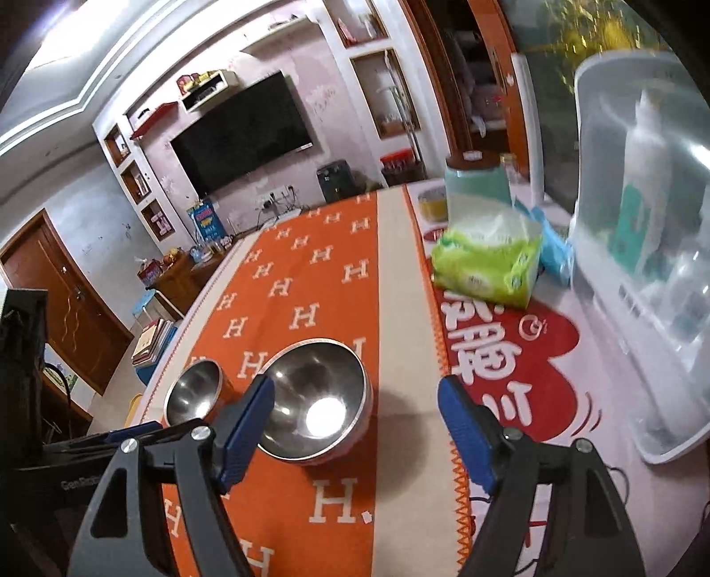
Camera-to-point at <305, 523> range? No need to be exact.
189 mm
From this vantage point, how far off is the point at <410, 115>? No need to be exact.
1400 mm
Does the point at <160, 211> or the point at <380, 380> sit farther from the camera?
the point at <160, 211>
